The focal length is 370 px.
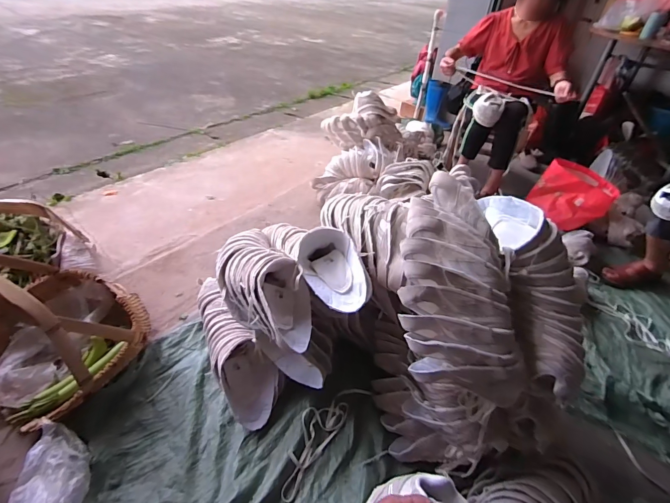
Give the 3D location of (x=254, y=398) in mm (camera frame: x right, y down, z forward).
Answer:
(-222, 406, 1008)

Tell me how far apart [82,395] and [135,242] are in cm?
88.4

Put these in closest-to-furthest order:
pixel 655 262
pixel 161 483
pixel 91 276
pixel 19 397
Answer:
pixel 161 483, pixel 19 397, pixel 91 276, pixel 655 262

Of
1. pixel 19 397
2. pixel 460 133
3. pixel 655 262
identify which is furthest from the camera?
pixel 460 133

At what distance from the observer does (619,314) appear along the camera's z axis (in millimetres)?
1474

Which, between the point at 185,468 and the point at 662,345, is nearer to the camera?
the point at 185,468

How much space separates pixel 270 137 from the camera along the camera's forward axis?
8.944ft

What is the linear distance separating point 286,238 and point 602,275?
5.014ft

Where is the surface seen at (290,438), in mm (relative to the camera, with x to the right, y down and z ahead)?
(-112, 477, 931)

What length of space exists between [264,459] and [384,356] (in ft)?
1.33

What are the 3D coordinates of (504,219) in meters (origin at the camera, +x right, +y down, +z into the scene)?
(0.432, -0.080, 0.928)

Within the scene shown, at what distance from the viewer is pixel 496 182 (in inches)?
80.83

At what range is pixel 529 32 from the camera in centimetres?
192.7

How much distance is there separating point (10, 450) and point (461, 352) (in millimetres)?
1050

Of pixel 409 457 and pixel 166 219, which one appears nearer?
pixel 409 457

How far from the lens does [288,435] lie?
945mm

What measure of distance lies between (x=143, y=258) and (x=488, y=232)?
4.368 feet

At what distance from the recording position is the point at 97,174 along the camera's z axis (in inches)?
84.81

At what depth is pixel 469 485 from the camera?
2.837 ft

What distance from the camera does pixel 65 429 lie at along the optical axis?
837 millimetres

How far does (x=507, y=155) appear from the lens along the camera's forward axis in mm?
2012

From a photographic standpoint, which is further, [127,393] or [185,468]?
[127,393]

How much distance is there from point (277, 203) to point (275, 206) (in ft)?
0.12
